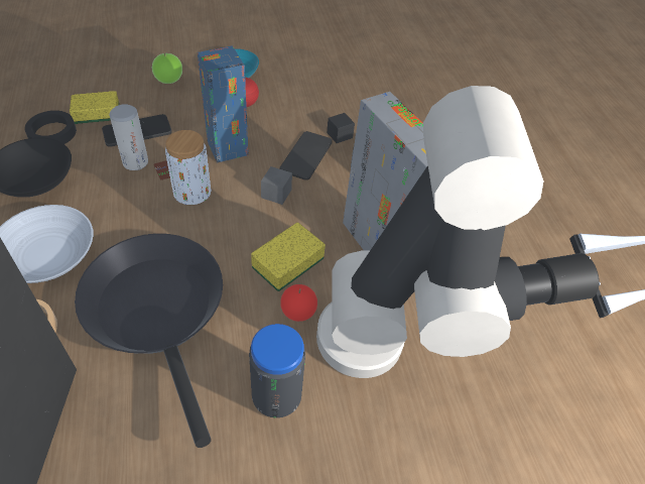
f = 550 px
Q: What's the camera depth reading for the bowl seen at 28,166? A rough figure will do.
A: 111 centimeters
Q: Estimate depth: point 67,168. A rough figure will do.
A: 109 centimeters
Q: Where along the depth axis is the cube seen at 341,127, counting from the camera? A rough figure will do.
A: 120 centimeters
